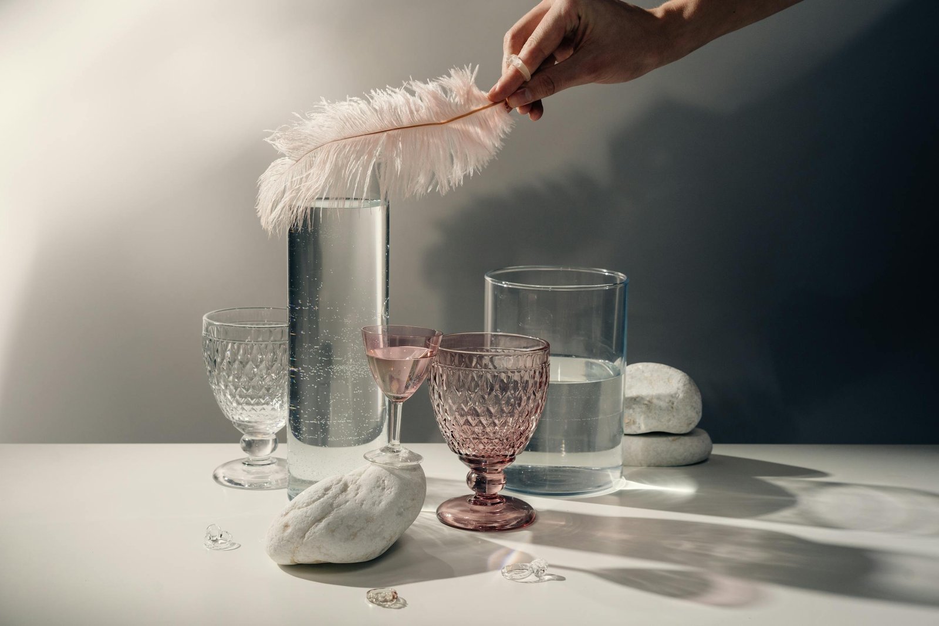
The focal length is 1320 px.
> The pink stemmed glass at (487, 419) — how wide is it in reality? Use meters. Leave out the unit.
0.071
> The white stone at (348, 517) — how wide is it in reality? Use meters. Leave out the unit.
0.061
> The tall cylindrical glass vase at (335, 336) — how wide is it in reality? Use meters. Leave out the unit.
0.072
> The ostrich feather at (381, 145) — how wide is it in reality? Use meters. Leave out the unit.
0.077
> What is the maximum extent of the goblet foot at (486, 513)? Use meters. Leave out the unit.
0.072
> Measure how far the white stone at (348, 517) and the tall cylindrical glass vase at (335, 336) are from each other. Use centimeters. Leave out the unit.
16.0
